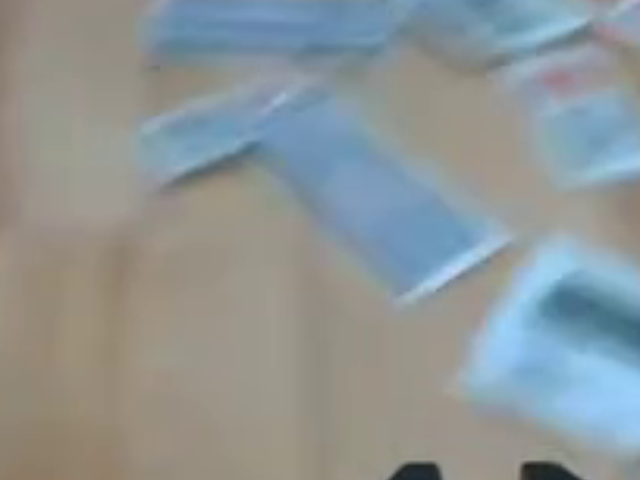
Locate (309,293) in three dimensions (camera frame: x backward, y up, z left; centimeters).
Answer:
(-27.9, -1.5, 0.3)

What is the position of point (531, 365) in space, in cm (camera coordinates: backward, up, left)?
(-25.5, -3.2, -5.4)

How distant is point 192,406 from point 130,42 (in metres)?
0.164

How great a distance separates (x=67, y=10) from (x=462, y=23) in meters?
0.144

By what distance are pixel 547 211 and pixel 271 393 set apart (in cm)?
10.1

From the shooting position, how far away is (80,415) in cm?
25.4

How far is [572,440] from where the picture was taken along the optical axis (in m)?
0.239

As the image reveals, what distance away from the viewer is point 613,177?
30.7cm

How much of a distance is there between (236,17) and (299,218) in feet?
0.360

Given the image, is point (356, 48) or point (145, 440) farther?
point (356, 48)

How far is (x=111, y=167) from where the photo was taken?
0.322 metres

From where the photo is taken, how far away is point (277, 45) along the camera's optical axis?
0.365m

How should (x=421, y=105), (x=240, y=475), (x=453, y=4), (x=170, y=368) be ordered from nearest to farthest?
(x=240, y=475)
(x=170, y=368)
(x=421, y=105)
(x=453, y=4)

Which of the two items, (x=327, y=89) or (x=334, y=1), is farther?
(x=334, y=1)

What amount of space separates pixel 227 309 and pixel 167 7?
0.502ft

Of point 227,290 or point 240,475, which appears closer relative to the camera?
point 240,475

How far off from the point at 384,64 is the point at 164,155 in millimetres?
84

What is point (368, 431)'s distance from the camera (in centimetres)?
24.5

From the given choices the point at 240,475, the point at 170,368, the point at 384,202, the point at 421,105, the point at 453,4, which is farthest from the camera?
the point at 453,4

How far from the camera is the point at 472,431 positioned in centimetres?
24.3

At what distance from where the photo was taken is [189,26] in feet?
1.231

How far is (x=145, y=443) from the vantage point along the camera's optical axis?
0.809ft

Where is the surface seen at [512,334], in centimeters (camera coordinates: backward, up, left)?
(-26.4, -2.5, -5.1)
